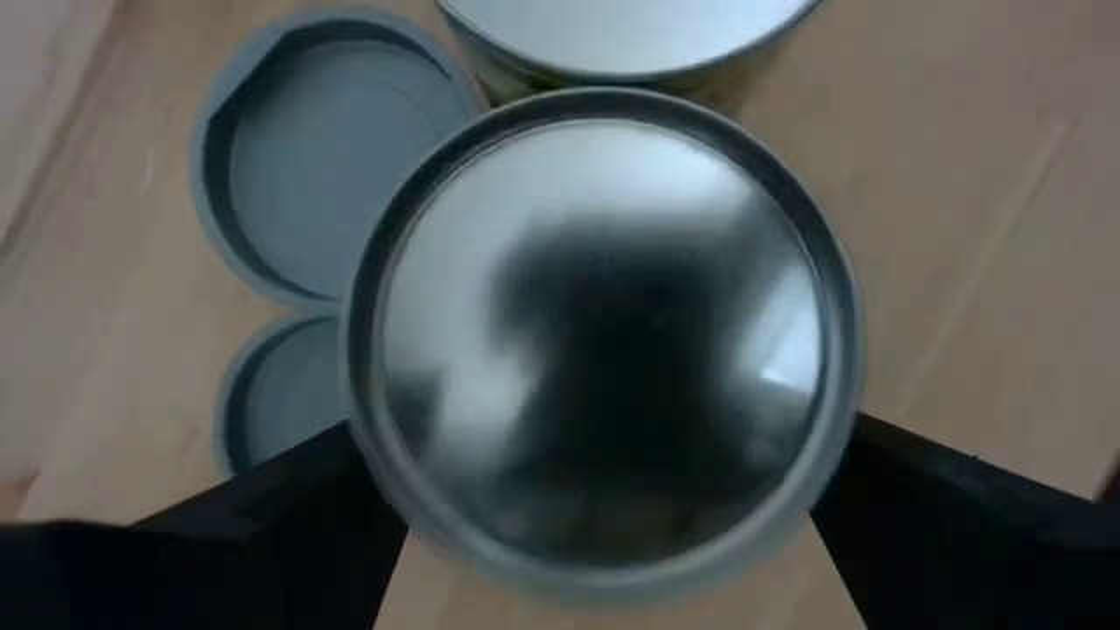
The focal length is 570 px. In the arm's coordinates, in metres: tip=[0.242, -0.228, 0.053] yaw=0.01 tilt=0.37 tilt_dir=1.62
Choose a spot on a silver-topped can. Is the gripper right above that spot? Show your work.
Silver-topped can: at (604, 333)
Going straight down, the gripper lands at: (616, 419)
Error right in the image ≈ -0.005 m
Error up in the image ≈ 0.016 m
Image right, in the arm's axes = (cos(yaw), sin(yaw)) = (cos(0.01), sin(0.01)) = (1.000, 0.010)
Image up, in the arm's axes = (-sin(yaw), cos(yaw)) = (-0.010, 1.000)
Move = error right * image right + error up * image up = -0.005 * (1.000, 0.010) + 0.016 * (-0.010, 1.000) = (-0.005, 0.016) m
New position = tip + move = (0.242, -0.228) + (-0.005, 0.016) = (0.237, -0.212) m
Length of the move = sqrt((-0.005)^2 + 0.016^2) = 0.017 m
Lined up (within 0.02 m)? 0.017 < 0.02, so yes
